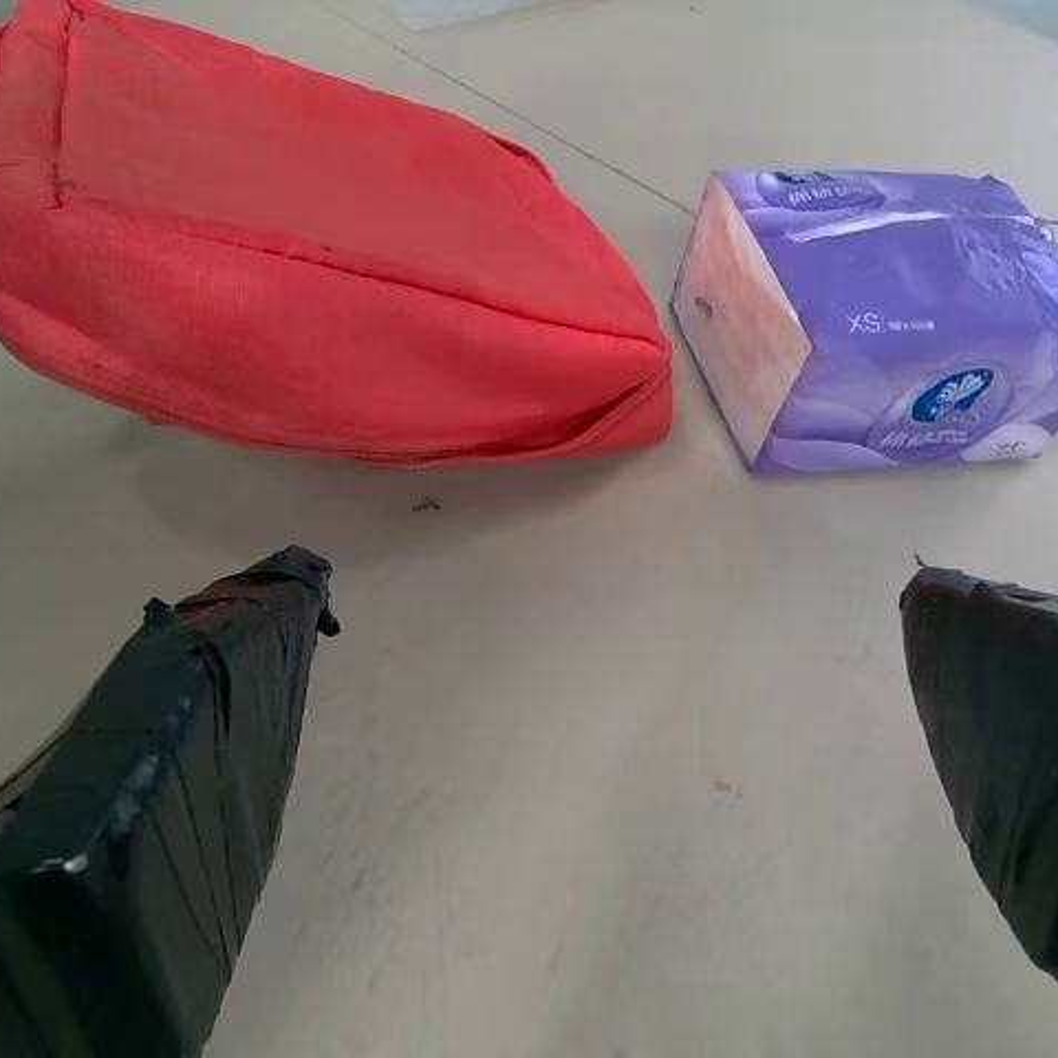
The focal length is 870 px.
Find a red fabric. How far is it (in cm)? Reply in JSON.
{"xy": [239, 243], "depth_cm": 17.5}
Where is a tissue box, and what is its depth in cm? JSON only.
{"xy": [876, 320], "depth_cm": 23.6}
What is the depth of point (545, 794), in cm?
19.0
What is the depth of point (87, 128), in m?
0.175
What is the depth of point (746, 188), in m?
0.267
